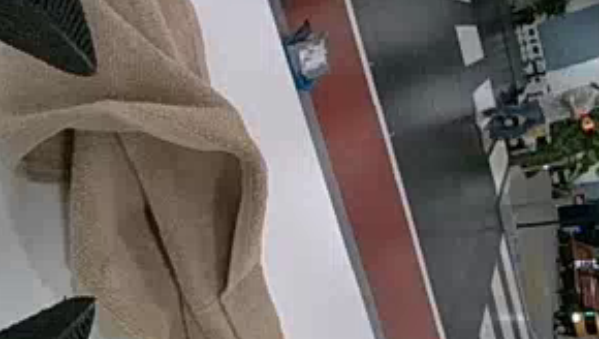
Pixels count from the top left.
- Check whether the distance from the camera to the spot at pixel (172, 255) exceeds 0.4 m.
- No.
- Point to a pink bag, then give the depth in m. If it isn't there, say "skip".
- skip
- From this vantage point, how far off is the spot at pixel (544, 197)?
- 8.85 m.
- Point to the towel, then give the depth in m. If it isn't there, say "skip".
- (135, 116), 0.21 m
